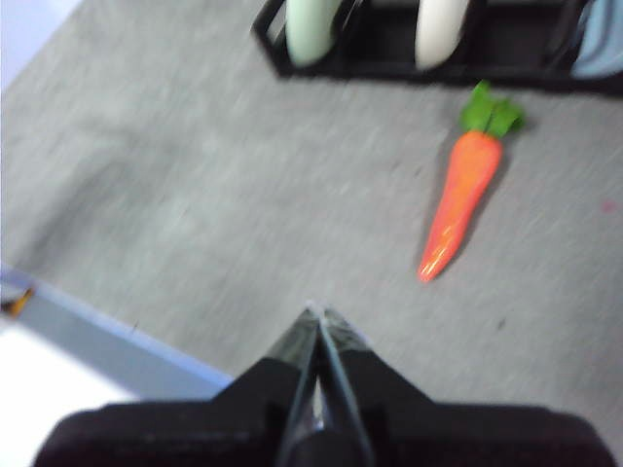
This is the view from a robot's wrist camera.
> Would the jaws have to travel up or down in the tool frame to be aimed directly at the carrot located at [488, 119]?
It's up.
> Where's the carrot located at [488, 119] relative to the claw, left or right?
I'd say right.
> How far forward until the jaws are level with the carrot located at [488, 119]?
0.277 metres or so.
